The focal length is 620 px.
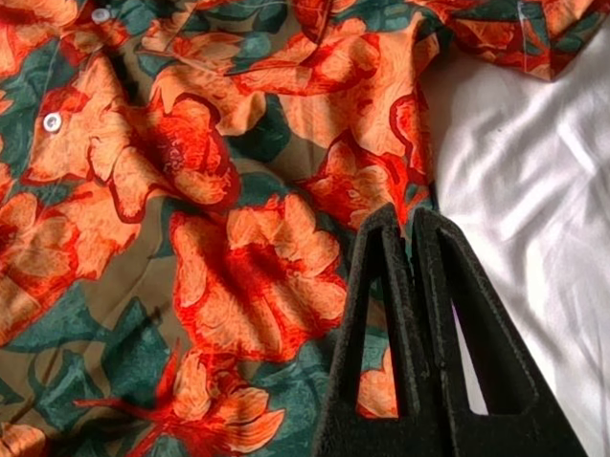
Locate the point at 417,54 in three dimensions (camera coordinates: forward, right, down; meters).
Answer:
(0.363, 0.067, -0.103)

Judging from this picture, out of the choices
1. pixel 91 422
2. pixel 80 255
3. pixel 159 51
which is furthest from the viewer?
pixel 159 51

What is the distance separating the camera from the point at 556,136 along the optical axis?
353 millimetres

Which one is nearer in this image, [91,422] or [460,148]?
[91,422]

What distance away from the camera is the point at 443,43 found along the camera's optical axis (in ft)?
1.225

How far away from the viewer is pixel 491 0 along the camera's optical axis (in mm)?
381

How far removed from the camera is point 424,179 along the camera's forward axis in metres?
0.345

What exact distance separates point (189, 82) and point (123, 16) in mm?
91

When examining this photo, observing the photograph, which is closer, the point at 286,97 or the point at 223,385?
the point at 223,385

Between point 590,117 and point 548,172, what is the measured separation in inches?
2.09

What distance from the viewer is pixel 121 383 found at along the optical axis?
0.299 meters

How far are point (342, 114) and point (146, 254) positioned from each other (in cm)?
13.9

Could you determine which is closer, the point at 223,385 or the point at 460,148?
the point at 223,385

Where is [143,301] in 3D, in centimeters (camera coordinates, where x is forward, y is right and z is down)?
(32.2, -8.2, 3.8)

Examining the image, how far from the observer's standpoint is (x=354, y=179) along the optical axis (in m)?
0.359

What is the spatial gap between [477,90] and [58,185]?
25.8 centimetres

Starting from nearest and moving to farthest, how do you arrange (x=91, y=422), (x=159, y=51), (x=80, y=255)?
(x=91, y=422), (x=80, y=255), (x=159, y=51)

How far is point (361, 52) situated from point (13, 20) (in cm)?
24.5

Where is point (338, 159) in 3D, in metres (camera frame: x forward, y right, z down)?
(0.360, 0.020, -0.040)

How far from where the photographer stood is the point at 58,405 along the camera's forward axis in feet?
0.954

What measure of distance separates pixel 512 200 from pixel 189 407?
0.201 meters

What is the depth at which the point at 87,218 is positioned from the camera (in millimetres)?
361

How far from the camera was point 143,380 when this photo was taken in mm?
299
